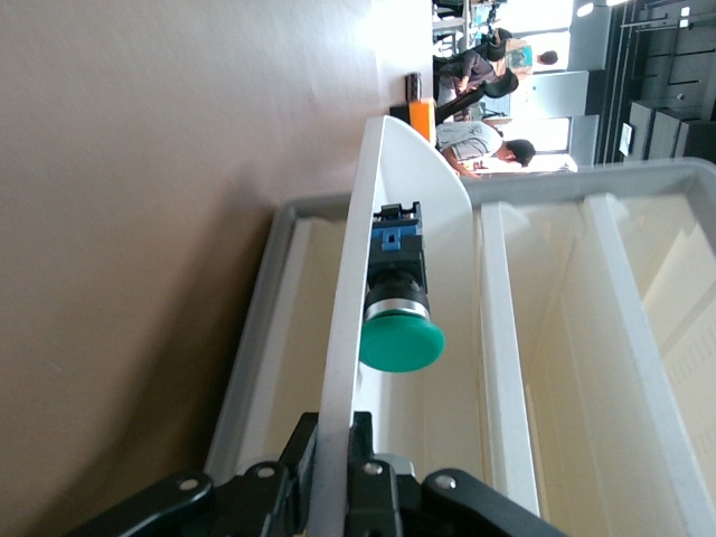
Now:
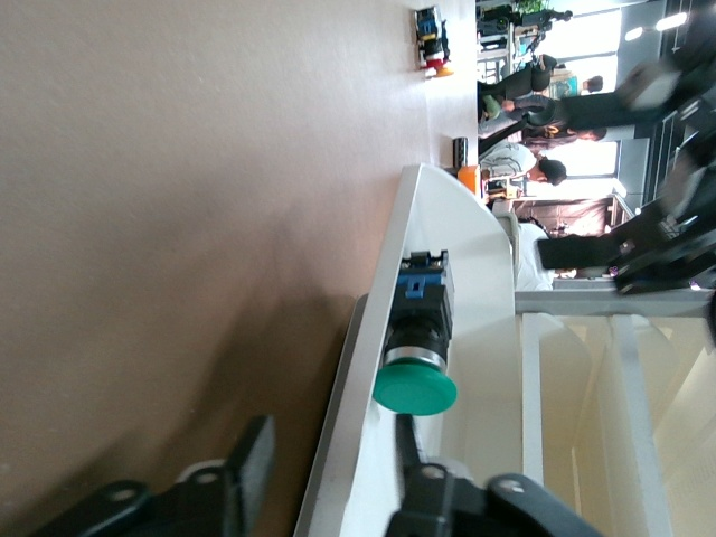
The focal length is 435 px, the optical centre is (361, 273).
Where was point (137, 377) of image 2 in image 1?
out of view
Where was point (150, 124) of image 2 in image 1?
out of view
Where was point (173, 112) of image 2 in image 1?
out of view
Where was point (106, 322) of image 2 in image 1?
out of view
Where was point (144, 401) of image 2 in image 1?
out of view
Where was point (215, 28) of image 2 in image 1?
out of view
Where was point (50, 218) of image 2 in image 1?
out of view
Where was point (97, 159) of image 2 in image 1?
out of view
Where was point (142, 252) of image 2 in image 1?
out of view
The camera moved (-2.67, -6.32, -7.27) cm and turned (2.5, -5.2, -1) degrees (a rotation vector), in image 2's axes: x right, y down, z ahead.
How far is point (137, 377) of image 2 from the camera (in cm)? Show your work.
Same point in image 1: out of view, so can't triangulate
Depth ~ 17.0 cm
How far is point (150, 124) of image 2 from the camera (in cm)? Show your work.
Same point in image 1: out of view, so can't triangulate
Depth ~ 17.4 cm
